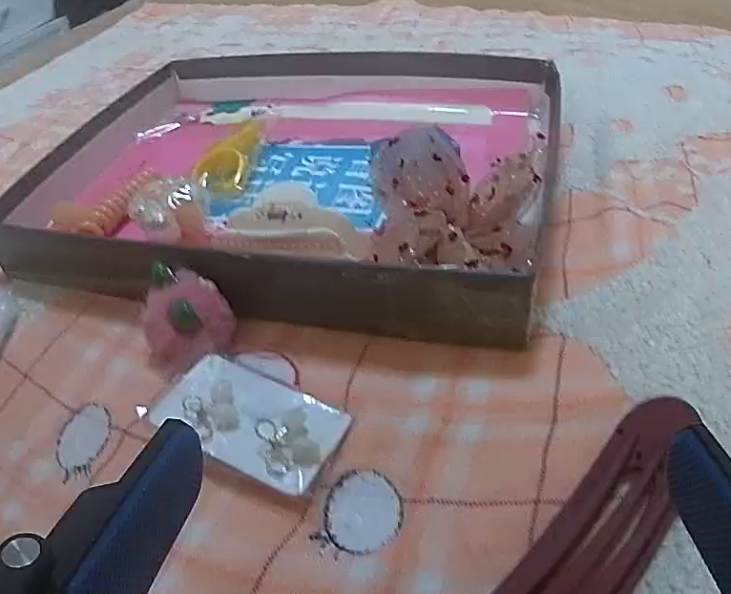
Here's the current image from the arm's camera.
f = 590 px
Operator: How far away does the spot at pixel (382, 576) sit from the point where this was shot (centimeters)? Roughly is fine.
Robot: Roughly 16 centimeters from the viewpoint.
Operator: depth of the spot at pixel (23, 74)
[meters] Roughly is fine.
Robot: 0.65 meters, roughly.
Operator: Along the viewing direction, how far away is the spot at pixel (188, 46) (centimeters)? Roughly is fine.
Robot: Somewhere near 60 centimeters.
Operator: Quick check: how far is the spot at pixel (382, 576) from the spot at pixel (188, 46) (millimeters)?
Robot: Approximately 606 millimeters.
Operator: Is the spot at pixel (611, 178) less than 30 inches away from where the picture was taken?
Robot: Yes.
